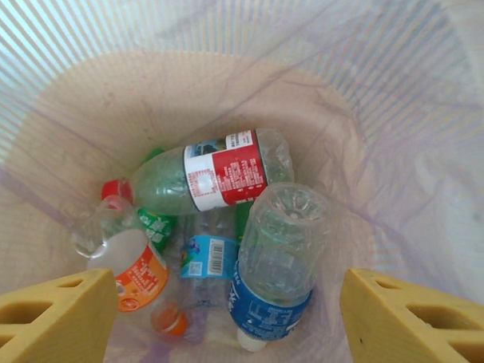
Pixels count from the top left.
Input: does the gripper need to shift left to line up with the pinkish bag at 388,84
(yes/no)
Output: No
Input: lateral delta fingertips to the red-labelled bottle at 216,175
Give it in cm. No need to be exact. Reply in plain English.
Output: In the left-right direction, the red-labelled bottle at 216,175 is displaced from the claw by 1cm to the left.
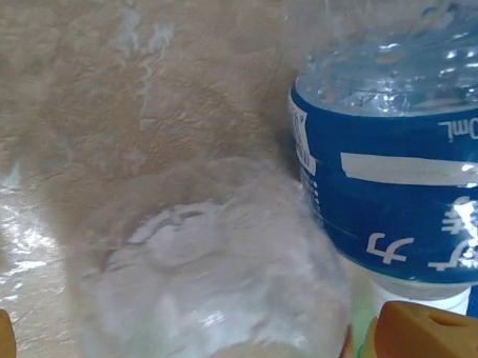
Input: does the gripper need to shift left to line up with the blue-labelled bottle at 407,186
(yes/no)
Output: No
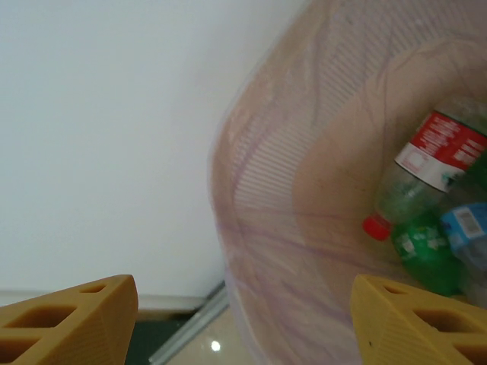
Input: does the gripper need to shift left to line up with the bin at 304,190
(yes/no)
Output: No
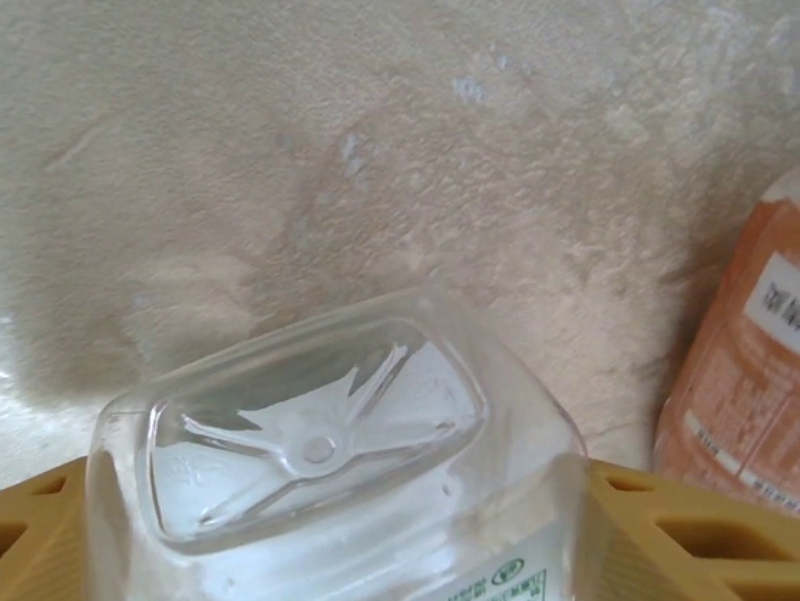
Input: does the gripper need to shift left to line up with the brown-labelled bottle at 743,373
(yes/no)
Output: No
